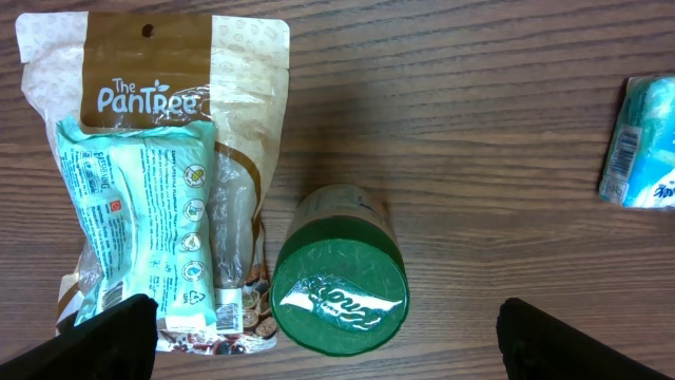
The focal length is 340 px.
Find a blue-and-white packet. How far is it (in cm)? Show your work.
Pixel: (643, 148)
Endpoints: (636, 76), (636, 208)
Size in pixels = 208 - 76 = 132 px
Physical size ≈ 7.7 cm
Depth = focal length × physical size / size in pixels = 340 × 7.7 / 132 = 19.8 cm
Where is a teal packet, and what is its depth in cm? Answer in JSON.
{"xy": [142, 215], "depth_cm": 18.6}
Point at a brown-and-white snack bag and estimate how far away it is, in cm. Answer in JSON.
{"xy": [250, 86], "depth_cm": 20.1}
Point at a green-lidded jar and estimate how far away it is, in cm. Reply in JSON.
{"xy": [340, 285], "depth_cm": 15.3}
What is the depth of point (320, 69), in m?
0.207
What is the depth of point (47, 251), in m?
0.252
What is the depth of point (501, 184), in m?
0.226
